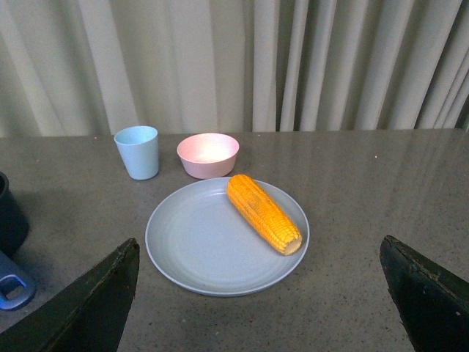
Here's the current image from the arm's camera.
How long is a straight line from the fingertips to the corn?

0.318 m

